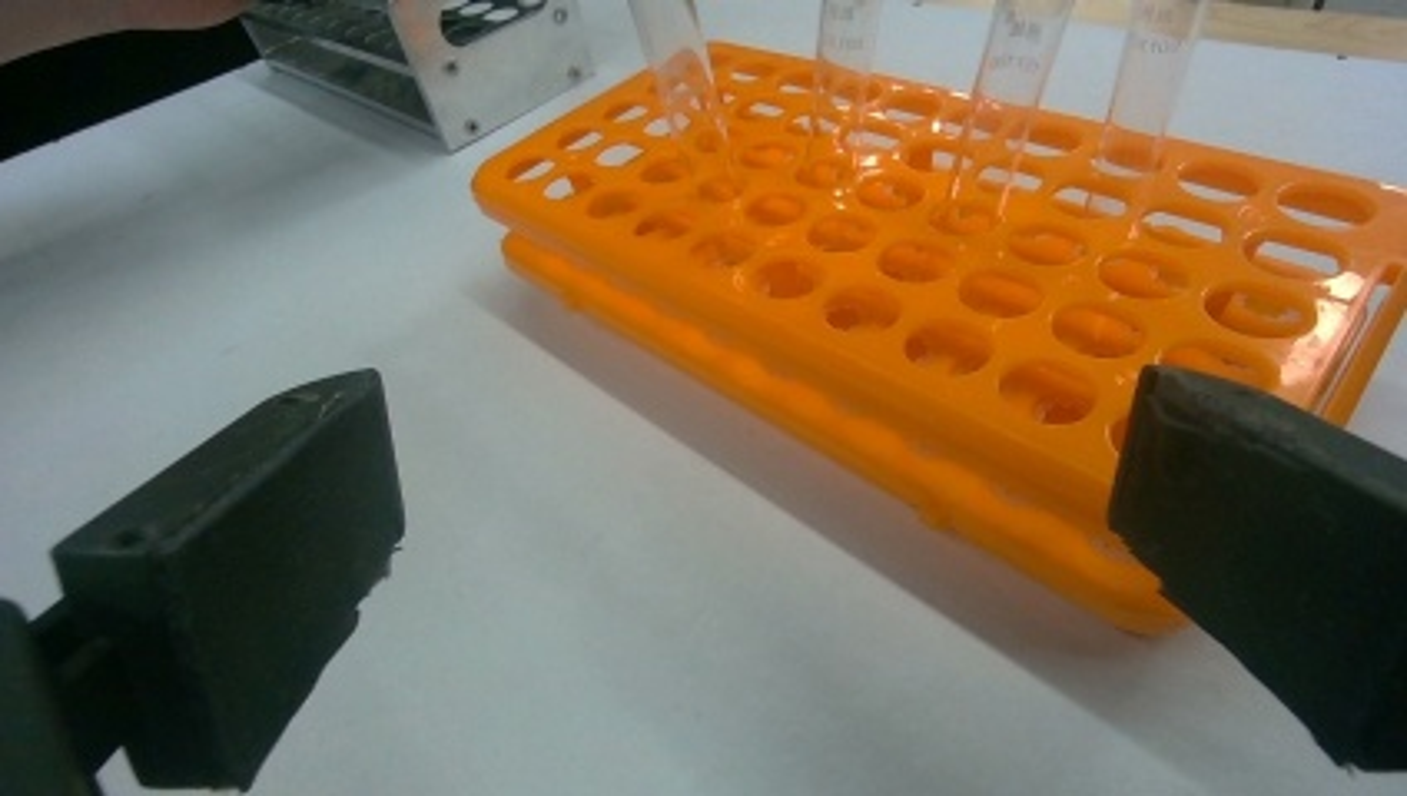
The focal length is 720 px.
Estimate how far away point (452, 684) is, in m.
0.17
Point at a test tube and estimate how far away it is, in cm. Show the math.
Position in the image: (1139, 111)
Edges: (1119, 77), (1180, 91)
Size in pixels = √((1180 − 1119)² + (91 − 77)²) = 63 px
True size ≈ 1.4 cm
Depth = focal length × true size / size in pixels = 720 × 1.4 / 63 = 16.0 cm
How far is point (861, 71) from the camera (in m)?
0.19
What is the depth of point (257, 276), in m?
0.32
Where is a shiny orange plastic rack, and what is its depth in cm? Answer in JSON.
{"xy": [934, 339], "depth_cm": 16.4}
